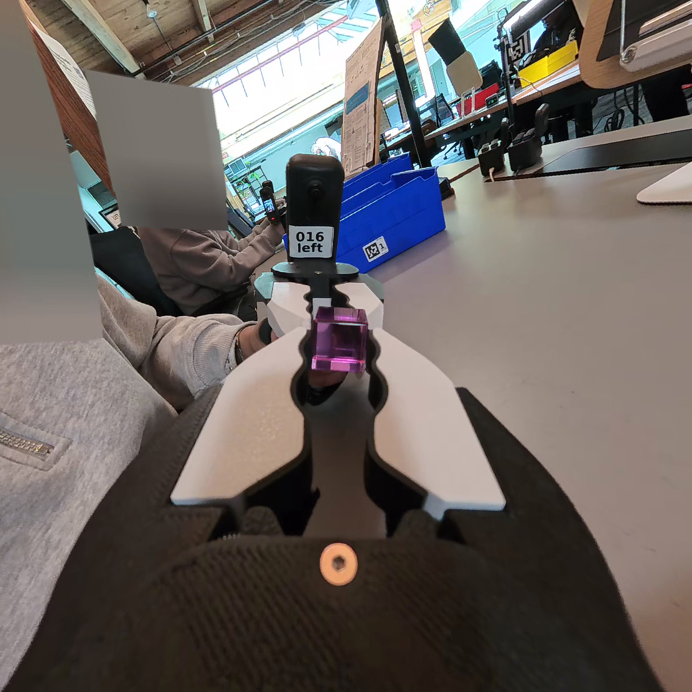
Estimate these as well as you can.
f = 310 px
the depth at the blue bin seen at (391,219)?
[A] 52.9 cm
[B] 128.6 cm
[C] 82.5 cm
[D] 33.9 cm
A
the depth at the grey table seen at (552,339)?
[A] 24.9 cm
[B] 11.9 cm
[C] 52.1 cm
A
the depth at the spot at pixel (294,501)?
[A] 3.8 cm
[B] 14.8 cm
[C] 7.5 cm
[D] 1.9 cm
C
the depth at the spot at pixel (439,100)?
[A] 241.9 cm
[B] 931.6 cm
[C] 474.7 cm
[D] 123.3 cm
C
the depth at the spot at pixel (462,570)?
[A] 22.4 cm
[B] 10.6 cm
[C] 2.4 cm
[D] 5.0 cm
D
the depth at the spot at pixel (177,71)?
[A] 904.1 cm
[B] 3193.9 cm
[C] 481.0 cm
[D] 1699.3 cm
C
